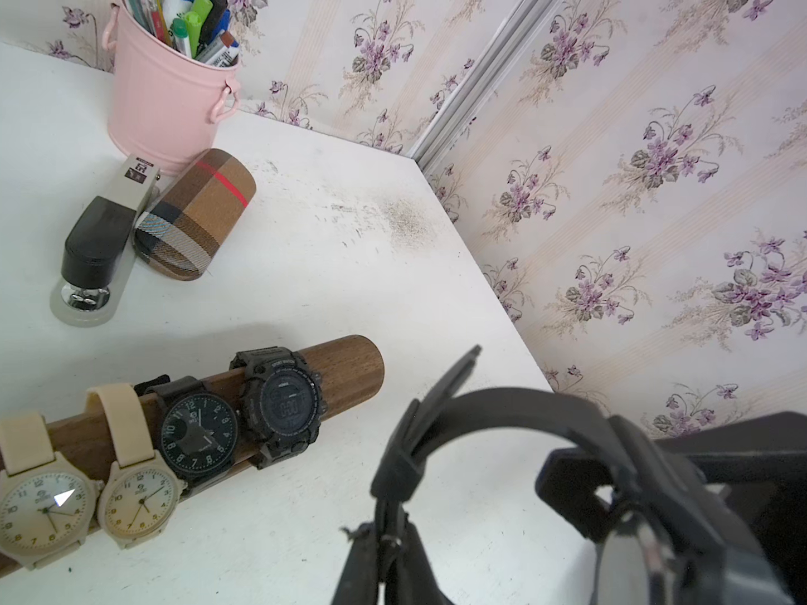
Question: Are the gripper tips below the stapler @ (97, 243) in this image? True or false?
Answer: True

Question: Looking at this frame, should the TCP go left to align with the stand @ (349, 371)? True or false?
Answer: True

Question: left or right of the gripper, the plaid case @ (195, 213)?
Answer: Left

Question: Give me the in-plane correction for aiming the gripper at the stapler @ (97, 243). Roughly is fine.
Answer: Left by 0.19 metres and up by 0.03 metres

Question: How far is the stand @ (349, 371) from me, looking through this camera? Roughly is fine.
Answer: 0.28 metres

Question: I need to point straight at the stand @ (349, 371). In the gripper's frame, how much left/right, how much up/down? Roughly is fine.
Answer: Left by 0.03 metres and down by 0.07 metres

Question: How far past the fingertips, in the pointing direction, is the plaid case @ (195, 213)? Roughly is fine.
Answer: 0.27 metres

